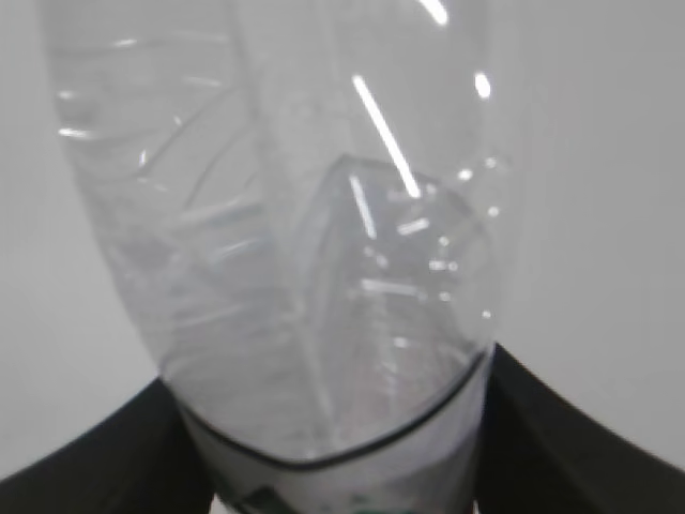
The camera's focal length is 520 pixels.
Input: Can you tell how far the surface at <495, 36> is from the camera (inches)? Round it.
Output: About 13 inches
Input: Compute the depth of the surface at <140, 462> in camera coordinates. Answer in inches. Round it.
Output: About 3 inches
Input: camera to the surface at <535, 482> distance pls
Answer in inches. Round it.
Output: About 3 inches
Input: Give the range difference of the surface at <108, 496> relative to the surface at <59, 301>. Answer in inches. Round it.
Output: About -12 inches
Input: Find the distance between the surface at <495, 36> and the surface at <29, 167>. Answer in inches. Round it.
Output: About 12 inches
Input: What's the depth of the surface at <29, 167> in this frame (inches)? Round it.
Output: About 13 inches
